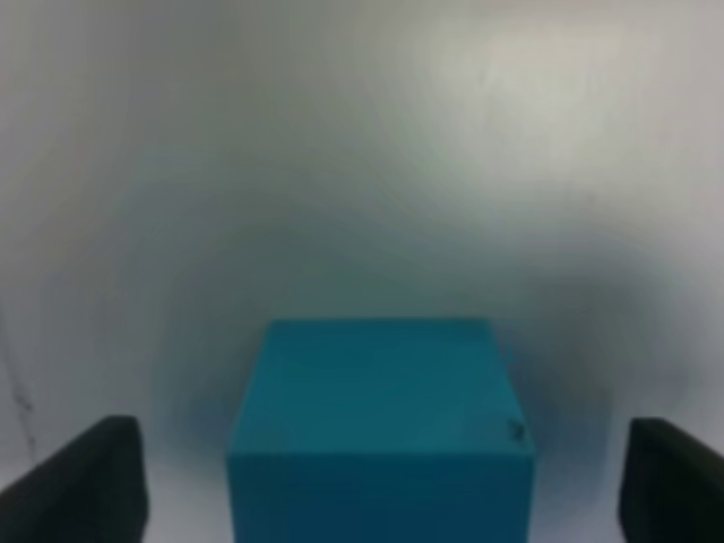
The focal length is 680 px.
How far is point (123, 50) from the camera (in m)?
0.10
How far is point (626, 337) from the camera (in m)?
0.13
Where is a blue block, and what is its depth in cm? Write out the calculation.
Location: (380, 432)
Opposite edges: (234, 431), (527, 431)
Size in the image = 527 - 234 = 293 px
Physical size ≈ 4.0 cm
Depth = focal length × physical size / size in the image = 680 × 4.0 / 293 = 9.3 cm
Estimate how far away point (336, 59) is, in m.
0.11
